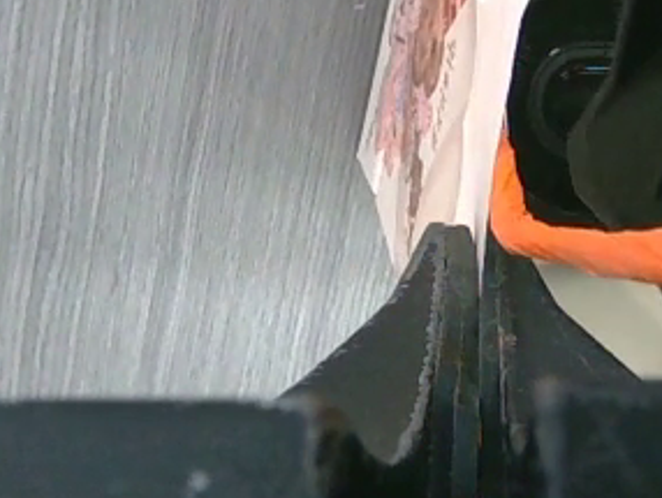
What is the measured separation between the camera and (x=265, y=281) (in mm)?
394

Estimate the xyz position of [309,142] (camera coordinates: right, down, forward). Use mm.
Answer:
(-9, -44, 377)

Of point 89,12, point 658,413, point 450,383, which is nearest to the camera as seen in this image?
point 658,413

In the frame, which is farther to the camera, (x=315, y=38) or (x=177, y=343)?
(x=177, y=343)

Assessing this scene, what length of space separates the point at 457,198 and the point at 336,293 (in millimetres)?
249

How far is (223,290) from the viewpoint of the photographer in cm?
39.4

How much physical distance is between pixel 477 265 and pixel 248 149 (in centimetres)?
26.2

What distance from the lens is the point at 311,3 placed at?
0.361m

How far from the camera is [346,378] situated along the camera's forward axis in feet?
0.292

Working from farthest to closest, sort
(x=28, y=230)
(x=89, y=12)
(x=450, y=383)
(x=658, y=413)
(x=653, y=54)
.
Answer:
(x=28, y=230), (x=89, y=12), (x=653, y=54), (x=450, y=383), (x=658, y=413)

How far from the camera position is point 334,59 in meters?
0.368

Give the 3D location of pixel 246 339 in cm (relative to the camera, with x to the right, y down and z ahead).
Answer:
(-3.4, 3.7, 40.1)

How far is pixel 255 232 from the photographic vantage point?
1.271 ft

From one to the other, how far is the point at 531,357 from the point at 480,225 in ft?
0.156

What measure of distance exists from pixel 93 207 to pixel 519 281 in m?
0.290

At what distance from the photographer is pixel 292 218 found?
0.386 m

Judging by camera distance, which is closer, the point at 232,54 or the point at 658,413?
the point at 658,413

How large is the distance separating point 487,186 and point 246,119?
0.248 m

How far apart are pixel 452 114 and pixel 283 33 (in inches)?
8.58

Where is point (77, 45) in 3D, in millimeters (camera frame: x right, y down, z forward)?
(-96, -78, 362)

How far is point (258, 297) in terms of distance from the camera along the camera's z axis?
396 millimetres

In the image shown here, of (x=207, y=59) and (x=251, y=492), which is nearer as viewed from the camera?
(x=251, y=492)

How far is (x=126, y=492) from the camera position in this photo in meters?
0.035
